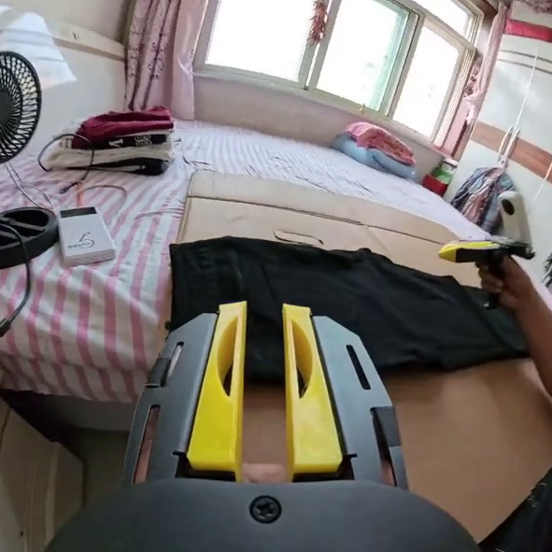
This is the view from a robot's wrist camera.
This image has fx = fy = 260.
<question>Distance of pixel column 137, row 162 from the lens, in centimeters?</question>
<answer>109.8cm</answer>
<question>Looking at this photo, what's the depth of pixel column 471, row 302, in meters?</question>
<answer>0.792m</answer>
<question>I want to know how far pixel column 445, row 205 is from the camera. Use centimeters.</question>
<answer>287.9cm</answer>
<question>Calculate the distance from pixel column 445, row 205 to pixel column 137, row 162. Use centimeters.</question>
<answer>330.9cm</answer>
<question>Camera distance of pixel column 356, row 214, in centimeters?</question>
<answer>126.2cm</answer>
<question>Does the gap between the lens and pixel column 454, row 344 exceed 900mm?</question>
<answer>nope</answer>
